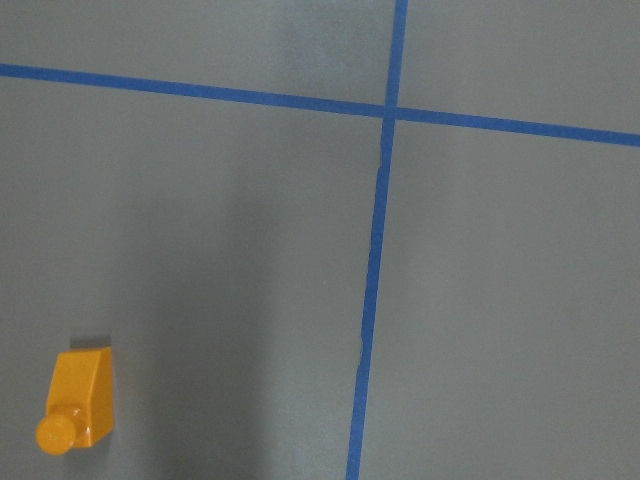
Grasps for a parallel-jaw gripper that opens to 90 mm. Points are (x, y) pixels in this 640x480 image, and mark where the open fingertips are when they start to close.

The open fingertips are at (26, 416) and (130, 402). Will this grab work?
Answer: Yes

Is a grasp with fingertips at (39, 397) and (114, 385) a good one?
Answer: Yes

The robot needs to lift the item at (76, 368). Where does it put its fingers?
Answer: [[40, 398], [113, 393]]

